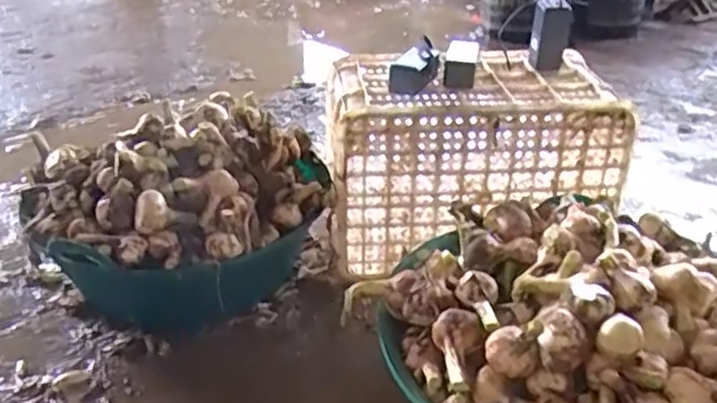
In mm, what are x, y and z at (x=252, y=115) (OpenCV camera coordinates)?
(-192, -155, 1253)

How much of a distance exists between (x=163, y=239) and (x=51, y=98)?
142.2 centimetres

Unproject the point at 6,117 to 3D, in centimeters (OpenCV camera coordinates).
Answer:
(-108.8, -25.9, 214.1)

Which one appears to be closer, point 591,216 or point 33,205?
point 591,216

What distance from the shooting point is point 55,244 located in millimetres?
1042

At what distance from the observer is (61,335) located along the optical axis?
3.852 ft

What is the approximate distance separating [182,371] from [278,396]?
0.158m

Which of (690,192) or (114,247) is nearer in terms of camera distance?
(114,247)

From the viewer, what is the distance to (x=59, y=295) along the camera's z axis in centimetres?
126.9

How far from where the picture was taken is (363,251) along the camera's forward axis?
1241 mm

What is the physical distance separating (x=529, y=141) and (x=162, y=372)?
70.3 centimetres

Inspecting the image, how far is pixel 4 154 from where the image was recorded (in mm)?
1840

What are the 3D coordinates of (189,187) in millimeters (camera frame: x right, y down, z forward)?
(-269, -22, 1104)

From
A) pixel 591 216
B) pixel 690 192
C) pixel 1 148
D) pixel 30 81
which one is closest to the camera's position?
pixel 591 216

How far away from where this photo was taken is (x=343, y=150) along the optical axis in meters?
1.147

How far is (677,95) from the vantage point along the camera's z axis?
2310 millimetres

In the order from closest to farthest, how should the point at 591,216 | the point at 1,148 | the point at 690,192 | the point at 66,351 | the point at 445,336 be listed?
the point at 445,336
the point at 591,216
the point at 66,351
the point at 690,192
the point at 1,148

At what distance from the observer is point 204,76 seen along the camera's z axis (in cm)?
243.6

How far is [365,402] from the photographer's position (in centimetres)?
106.4

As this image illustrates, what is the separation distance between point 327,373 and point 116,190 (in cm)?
43.8

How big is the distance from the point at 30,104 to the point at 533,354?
6.630ft

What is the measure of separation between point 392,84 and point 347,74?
169mm
